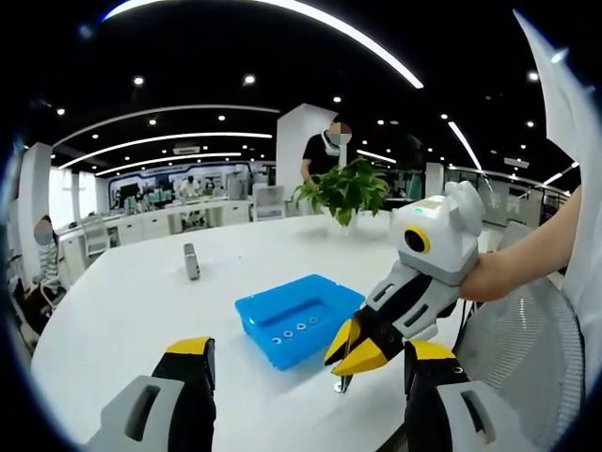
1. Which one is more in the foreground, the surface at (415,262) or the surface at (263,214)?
The surface at (415,262)
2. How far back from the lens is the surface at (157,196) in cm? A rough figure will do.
Roughly 383 centimetres
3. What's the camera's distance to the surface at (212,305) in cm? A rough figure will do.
Roughly 34 centimetres
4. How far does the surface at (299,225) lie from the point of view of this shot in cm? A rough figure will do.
Roughly 108 centimetres
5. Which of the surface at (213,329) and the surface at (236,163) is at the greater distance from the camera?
The surface at (236,163)
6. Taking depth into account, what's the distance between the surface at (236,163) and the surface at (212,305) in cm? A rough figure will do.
Roughly 532 centimetres
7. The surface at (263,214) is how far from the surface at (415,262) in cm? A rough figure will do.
Roughly 288 centimetres
